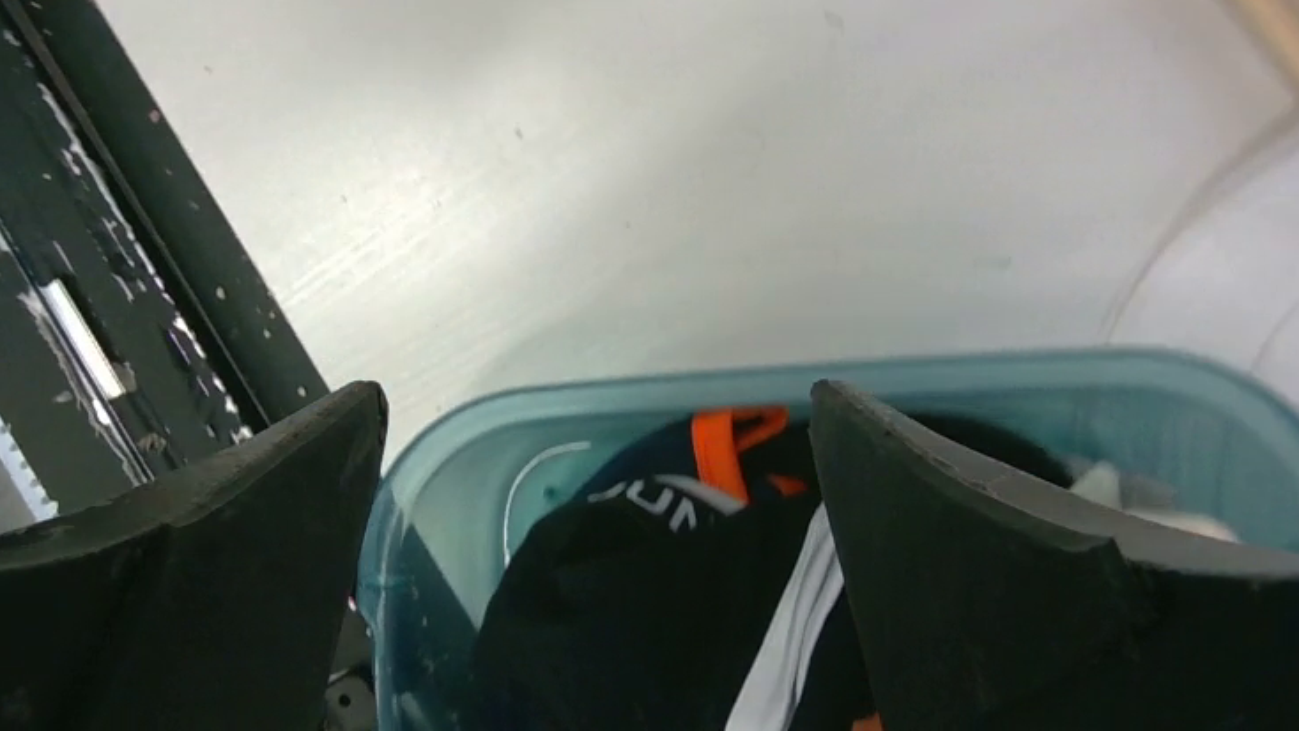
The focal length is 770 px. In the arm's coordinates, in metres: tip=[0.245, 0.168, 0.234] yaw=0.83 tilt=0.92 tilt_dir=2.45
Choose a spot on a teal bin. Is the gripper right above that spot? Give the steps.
Teal bin: pixel (1149, 411)
Spot straight below the gripper: (633, 355)
Error right in the picture ≈ 0.197 m
Error up in the picture ≈ -0.020 m
Picture right, in the arm's axes = (cos(yaw), sin(yaw)) = (cos(0.83), sin(0.83)) = (0.675, 0.738)
Picture up, in the arm's axes = (-sin(yaw), cos(yaw)) = (-0.738, 0.675)
Move = error right × picture right + error up × picture up = 0.197 × (0.675, 0.738) + (-0.020) × (-0.738, 0.675) = (0.148, 0.132) m
Goal = tip + move = (0.245, 0.168) + (0.148, 0.132) = (0.393, 0.300) m
Length of the move = √(0.148² + 0.132²) = 0.198 m
Lined up (within 0.02 m)? 0.198 ≥ 0.02, so no
